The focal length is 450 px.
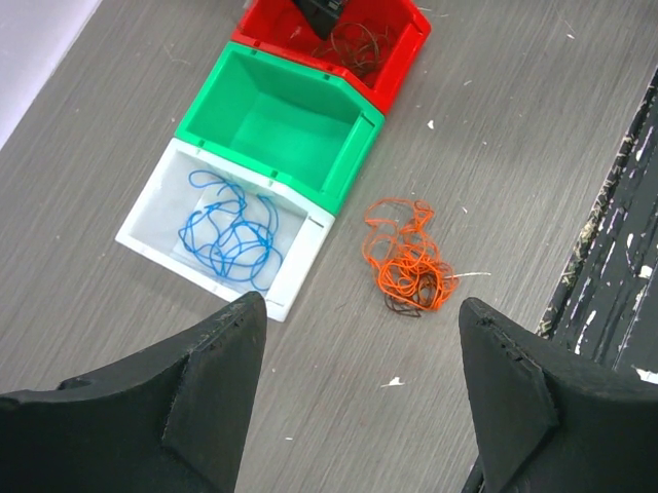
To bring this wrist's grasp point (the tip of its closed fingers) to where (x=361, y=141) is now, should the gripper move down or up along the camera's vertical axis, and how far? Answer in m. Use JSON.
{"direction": "up", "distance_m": 0.129}

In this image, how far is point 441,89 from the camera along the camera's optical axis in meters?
0.495

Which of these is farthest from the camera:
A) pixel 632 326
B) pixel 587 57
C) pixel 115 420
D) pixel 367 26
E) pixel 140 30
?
pixel 140 30

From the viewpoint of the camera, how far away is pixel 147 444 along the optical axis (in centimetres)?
7.2

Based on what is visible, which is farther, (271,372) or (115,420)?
(271,372)

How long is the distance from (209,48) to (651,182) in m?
0.542

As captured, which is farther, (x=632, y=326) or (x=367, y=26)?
(x=367, y=26)

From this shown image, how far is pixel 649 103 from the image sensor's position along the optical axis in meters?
0.435

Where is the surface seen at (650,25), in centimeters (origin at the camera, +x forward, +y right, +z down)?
(45.3, 35.1, -24.3)

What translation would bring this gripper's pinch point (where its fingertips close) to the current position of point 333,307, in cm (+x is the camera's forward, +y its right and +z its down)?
(32.1, -0.5, 4.6)

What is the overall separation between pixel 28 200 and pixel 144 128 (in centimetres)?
17.9

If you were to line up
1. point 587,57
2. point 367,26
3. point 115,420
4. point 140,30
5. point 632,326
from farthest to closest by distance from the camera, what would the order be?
point 140,30 > point 367,26 > point 587,57 > point 632,326 > point 115,420

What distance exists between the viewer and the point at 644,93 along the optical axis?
1.435ft

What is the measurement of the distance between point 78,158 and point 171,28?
0.211 m

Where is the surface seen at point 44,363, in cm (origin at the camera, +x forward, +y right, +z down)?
(54.0, -32.8, 13.6)

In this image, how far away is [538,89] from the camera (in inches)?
18.42

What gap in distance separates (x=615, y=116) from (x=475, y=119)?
144mm

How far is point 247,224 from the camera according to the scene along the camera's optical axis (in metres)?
0.507

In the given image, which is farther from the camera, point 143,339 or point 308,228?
point 143,339

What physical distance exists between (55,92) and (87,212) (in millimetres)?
192

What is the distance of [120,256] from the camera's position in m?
0.549

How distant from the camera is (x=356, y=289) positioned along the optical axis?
468 mm

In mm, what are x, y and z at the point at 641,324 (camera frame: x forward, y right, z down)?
(389, 293, 73)

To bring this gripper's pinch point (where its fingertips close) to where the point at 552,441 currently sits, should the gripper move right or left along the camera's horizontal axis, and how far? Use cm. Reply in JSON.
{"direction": "right", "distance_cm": 2.6}

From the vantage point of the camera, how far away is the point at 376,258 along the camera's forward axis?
0.470 m

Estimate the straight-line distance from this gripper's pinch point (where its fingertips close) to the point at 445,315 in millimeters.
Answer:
313

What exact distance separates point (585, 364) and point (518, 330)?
2.1cm
